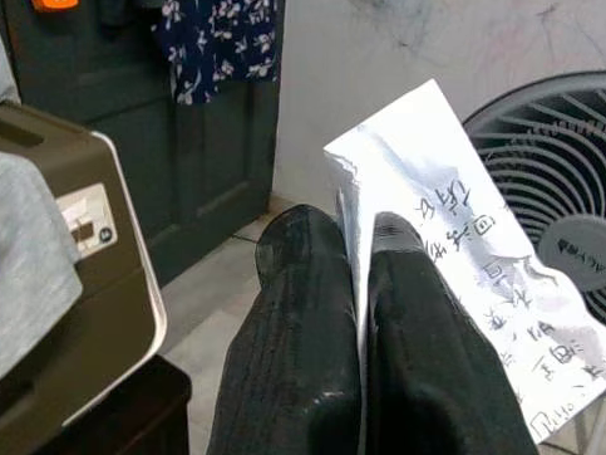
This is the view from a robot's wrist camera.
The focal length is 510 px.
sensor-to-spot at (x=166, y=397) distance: 524mm
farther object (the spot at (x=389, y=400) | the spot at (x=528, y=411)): the spot at (x=528, y=411)
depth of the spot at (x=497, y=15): 1110mm
